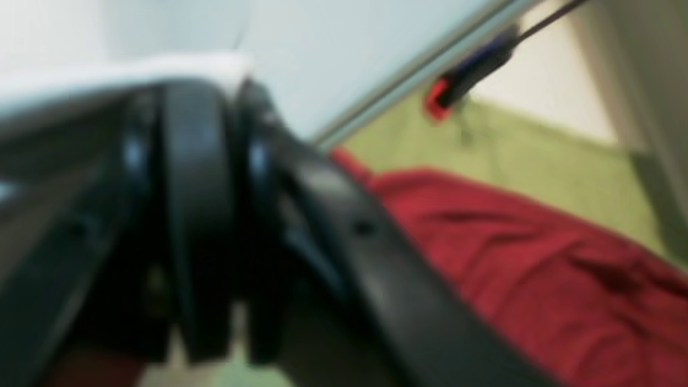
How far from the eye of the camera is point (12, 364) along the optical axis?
0.195ft

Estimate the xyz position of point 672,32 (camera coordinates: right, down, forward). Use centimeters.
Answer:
(53.7, -27.1, 122.5)

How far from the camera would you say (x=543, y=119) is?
3.246 feet

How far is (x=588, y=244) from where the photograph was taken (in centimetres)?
85.2

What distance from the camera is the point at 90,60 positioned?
49.3 centimetres

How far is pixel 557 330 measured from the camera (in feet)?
2.459

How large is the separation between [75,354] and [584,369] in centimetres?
75.1

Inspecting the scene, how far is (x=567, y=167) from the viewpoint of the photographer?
0.963 meters

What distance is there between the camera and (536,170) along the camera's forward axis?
2.959 ft

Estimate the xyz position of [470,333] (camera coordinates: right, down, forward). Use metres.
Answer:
(0.012, 0.014, 0.071)

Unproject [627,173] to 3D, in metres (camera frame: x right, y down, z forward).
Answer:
(0.409, -0.031, 1.083)

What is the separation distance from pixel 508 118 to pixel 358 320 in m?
0.880

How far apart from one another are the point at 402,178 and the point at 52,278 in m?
0.625

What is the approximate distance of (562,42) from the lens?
3.862 feet

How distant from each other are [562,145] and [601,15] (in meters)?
0.437

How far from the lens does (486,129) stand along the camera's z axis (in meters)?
0.868
